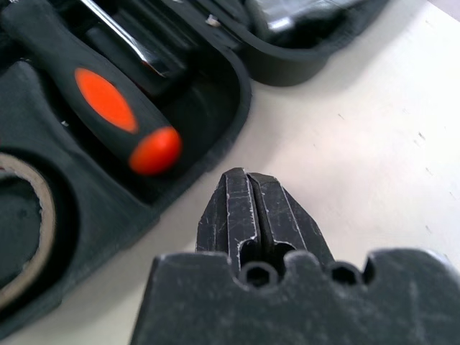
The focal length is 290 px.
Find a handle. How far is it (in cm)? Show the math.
Pixel: (126, 122)
Endpoints: (69, 104), (112, 64)
Span in the image = √((112 - 69)² + (104 - 64)²) = 59 px
Actual span ≈ 2.3 cm
Distance = focal length × actual span / span in the image = 290 × 2.3 / 59 = 11.3 cm
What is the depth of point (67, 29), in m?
0.120
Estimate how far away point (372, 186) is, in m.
0.132
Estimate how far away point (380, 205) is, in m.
0.129
